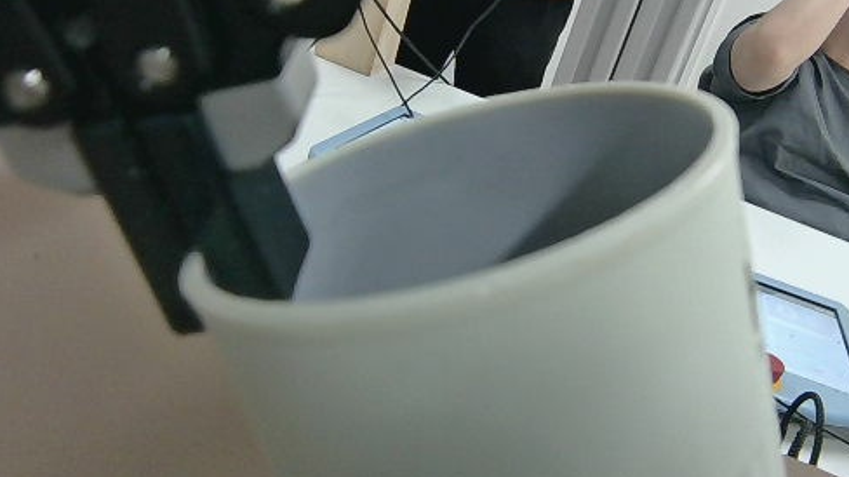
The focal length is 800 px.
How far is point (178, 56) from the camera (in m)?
0.092
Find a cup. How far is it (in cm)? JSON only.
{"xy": [508, 373], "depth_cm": 8.5}
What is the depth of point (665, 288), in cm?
9.1
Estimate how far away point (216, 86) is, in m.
0.098
